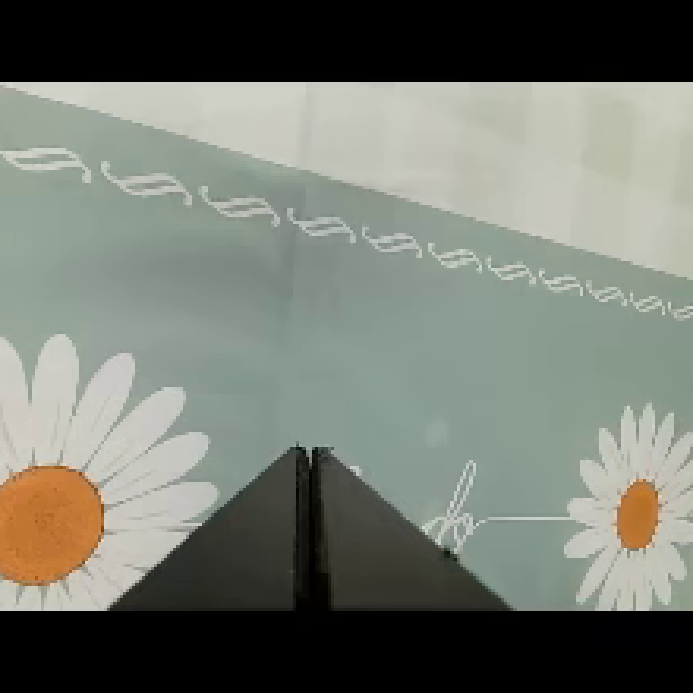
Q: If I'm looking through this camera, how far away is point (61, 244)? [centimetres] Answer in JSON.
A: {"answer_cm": 23.5}
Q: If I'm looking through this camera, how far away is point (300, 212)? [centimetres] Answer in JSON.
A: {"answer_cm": 28.6}
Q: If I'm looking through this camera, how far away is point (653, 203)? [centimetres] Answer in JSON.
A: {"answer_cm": 41.2}
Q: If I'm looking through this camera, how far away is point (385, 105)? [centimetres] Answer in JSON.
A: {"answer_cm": 30.7}
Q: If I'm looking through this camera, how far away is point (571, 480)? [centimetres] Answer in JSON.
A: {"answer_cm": 38.2}
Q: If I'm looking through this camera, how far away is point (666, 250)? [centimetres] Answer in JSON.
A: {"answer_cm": 42.0}
